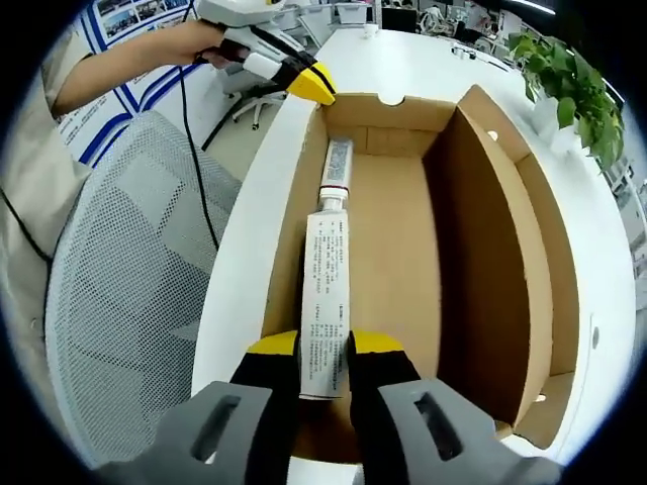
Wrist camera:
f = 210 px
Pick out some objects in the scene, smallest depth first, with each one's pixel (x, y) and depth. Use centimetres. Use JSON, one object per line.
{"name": "white tube", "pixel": [335, 185], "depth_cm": 20.1}
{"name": "white office chair", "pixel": [239, 80], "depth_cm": 134.4}

